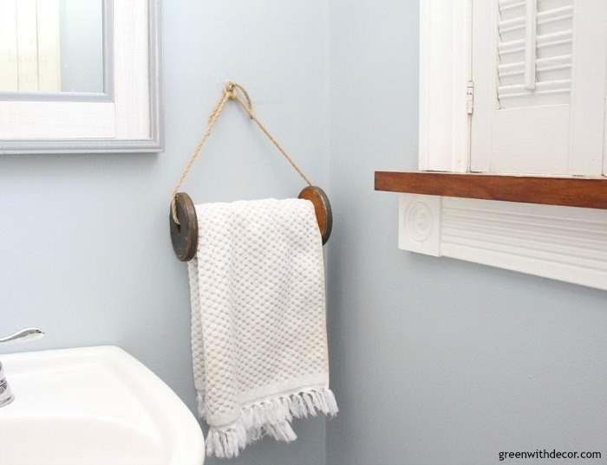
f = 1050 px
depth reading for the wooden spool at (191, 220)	1.6 metres.
